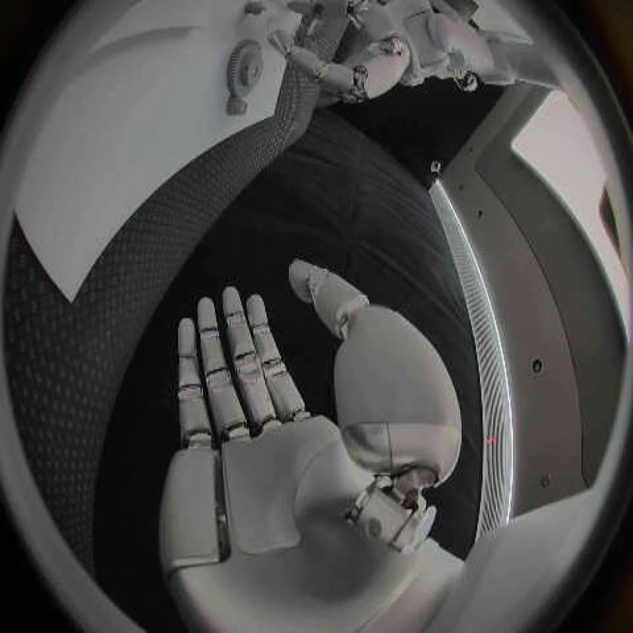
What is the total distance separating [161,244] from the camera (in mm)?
158

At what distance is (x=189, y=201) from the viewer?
0.574 ft

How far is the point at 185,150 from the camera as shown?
0.126 meters

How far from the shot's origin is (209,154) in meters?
0.165
